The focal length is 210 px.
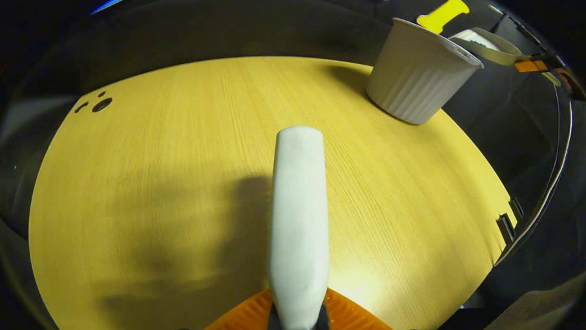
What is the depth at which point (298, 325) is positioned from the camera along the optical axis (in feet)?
0.232

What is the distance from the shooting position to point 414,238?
177 millimetres

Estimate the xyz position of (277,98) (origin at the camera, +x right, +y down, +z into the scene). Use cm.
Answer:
(-2.0, -10.0, 26.0)

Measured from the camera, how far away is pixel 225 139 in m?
0.202

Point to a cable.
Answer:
(560, 169)

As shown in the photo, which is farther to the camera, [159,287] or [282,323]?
[159,287]

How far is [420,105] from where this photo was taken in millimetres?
276

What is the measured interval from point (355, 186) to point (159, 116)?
24.3 cm

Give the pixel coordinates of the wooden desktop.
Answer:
(141,184)

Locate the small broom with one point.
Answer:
[300, 217]

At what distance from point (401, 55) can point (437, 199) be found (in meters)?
0.240

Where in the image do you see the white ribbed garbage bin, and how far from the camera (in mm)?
(418, 74), 234 mm

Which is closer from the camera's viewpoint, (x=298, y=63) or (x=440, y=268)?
(x=440, y=268)

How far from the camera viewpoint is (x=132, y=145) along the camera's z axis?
0.580 ft

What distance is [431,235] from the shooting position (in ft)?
0.600

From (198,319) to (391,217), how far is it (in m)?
0.204

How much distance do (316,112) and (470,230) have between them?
289mm

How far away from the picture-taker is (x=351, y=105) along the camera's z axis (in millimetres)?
289

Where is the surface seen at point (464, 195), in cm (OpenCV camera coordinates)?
(27.1, 4.0, 24.0)

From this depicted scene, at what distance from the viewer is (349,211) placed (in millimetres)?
181
